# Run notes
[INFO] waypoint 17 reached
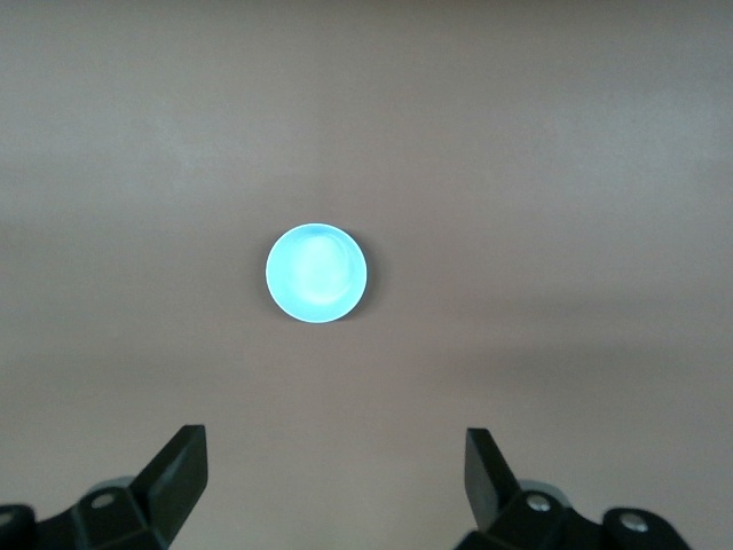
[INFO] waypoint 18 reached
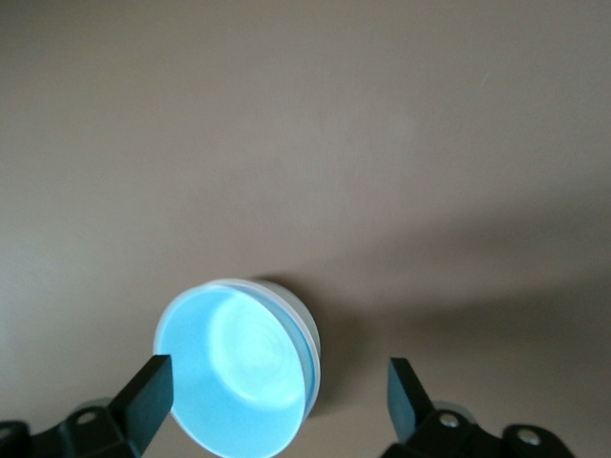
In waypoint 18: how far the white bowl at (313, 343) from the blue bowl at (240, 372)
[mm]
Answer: 76
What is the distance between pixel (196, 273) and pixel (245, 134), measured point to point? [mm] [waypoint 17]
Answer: 187
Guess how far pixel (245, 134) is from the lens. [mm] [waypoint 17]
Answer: 546
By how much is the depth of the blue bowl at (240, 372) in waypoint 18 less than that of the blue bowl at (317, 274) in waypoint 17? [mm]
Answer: 274
